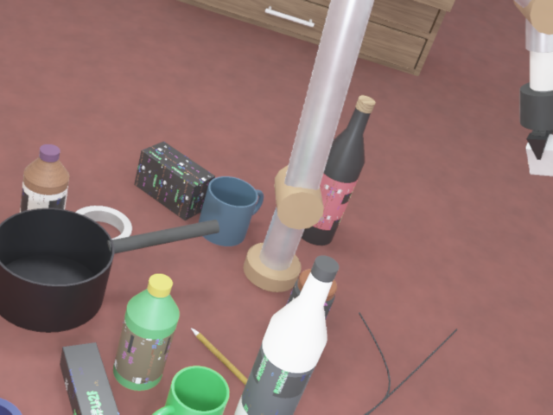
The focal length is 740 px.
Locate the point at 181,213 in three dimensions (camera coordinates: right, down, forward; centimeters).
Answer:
(-17.4, 1.0, 134.9)

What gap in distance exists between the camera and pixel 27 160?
53.70 inches

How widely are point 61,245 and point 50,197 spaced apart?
0.079 m

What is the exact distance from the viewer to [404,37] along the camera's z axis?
2.152 m

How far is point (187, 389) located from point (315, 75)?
47.1cm

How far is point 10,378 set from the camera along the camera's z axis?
98.3 centimetres

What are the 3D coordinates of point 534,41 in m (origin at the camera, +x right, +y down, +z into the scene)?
(0.381, -0.244, 1.078)

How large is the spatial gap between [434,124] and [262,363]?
3.964 ft

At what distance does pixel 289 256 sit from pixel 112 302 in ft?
0.983

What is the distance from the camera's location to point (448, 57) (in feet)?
7.987

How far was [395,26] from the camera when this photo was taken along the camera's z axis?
2.148 metres

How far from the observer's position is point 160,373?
1029 mm

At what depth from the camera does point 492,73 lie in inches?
95.67

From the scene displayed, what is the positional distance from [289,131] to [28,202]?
2.369 ft

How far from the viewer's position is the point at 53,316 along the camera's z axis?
1.041m

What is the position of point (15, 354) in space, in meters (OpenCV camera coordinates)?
(-0.356, 0.202, 1.015)

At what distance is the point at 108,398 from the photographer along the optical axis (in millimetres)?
955

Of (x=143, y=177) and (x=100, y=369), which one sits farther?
(x=143, y=177)

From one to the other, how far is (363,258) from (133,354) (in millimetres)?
566
